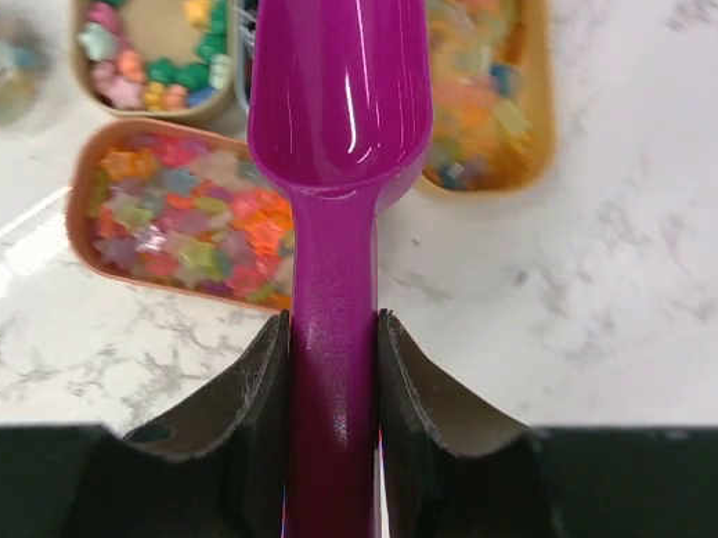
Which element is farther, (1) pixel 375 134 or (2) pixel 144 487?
(1) pixel 375 134

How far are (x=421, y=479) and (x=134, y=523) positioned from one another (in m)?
0.03

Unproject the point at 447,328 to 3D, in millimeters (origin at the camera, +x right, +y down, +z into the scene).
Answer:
(63, 42, 389)

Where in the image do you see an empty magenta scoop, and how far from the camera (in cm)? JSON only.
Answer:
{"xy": [342, 60], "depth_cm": 16.6}

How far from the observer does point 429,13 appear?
1.230 feet

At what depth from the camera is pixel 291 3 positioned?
0.559ft

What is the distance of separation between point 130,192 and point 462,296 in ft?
0.78

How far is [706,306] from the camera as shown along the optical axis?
409 mm

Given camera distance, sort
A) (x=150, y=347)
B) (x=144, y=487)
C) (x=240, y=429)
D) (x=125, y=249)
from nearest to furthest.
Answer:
1. (x=144, y=487)
2. (x=240, y=429)
3. (x=125, y=249)
4. (x=150, y=347)

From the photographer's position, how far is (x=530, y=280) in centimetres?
39.6

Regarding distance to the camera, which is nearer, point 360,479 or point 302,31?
point 360,479

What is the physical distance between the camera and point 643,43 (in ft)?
1.33

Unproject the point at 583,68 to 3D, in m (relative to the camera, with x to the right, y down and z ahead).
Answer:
(0.167, -0.150, 0.402)

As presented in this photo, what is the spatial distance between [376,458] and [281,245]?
24.5 centimetres

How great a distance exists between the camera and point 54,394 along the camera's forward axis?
1.190 feet

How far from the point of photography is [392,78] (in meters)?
0.16

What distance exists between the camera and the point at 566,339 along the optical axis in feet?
1.31

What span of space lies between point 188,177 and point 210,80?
0.07m
